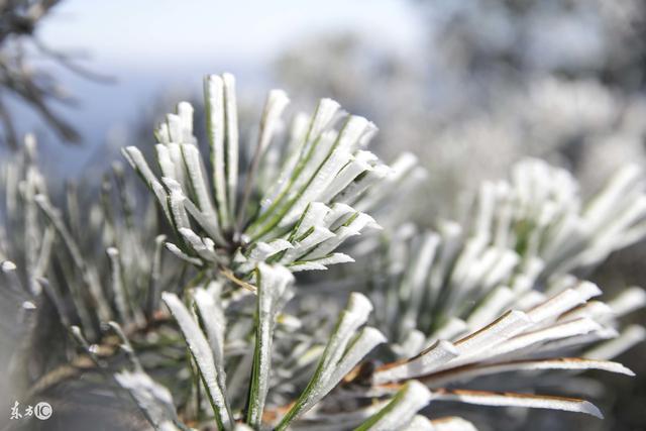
In camera coordinates, the frozen pine sprig at (283,193) has a depth of 12.4 inches.
